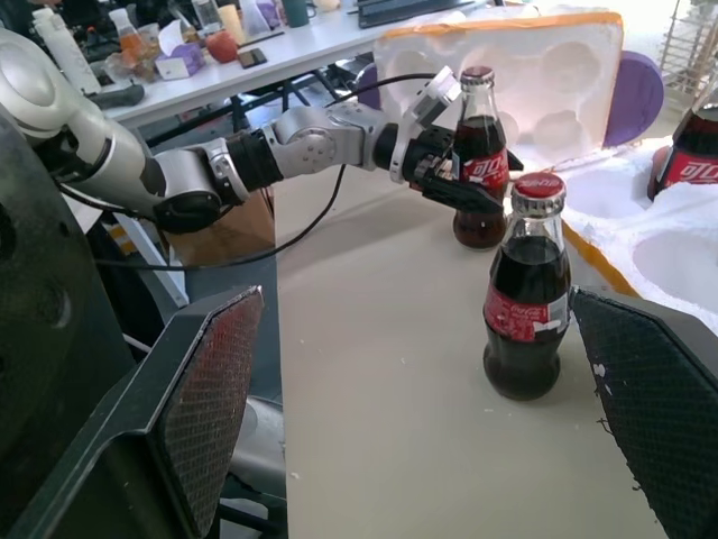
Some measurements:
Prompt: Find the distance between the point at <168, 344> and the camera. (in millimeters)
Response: 69 millimeters.

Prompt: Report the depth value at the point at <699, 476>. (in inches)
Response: Maybe 2.5 inches.

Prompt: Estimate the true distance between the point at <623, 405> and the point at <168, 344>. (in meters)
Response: Just about 0.080 meters.

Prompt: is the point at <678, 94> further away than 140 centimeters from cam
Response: No.

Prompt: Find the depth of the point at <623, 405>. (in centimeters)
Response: Looks like 8.0 centimeters.

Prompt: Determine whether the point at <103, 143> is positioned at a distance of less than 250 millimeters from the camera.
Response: No.

